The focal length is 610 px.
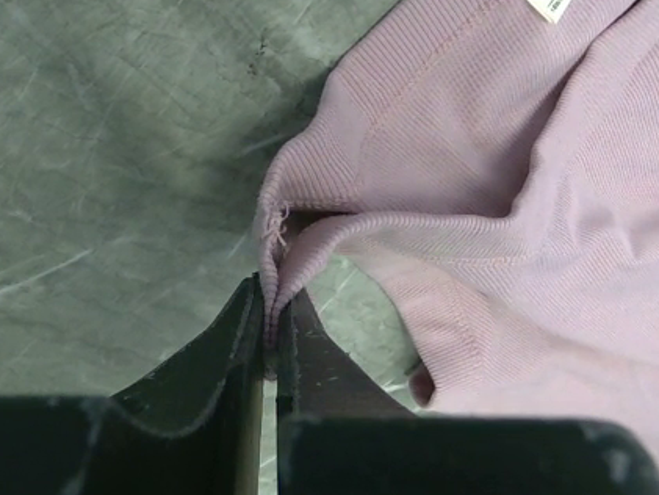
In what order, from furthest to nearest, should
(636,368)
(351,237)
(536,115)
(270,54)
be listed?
(636,368) → (536,115) → (351,237) → (270,54)

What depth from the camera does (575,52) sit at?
201 mm

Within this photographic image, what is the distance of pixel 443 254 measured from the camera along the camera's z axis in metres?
0.212

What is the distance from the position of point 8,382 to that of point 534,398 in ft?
0.756

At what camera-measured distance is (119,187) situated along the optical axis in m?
0.160

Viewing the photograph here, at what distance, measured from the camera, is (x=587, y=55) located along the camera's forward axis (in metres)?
0.205

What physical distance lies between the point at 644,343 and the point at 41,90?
29.2cm

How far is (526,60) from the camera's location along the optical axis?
0.193 meters

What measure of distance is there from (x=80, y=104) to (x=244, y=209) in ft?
0.186

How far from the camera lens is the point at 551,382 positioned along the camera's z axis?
0.300 metres

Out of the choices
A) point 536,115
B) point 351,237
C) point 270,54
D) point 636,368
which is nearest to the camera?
point 270,54

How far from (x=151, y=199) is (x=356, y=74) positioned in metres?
0.068

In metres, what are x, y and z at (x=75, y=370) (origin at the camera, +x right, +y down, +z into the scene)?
(-0.077, 0.037, 0.184)

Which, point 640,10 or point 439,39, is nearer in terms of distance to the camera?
point 439,39

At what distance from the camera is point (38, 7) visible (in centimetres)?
12.9

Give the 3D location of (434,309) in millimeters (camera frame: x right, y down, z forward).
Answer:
(40, 24, 241)

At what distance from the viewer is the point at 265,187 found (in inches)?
6.59

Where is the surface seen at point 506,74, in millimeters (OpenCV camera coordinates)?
(56, -55, 193)

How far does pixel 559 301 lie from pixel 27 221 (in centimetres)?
20.2

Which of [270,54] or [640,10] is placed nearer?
[270,54]

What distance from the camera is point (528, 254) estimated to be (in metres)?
0.228

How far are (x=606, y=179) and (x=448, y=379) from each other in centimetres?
10.2

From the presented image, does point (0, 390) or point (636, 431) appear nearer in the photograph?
point (0, 390)
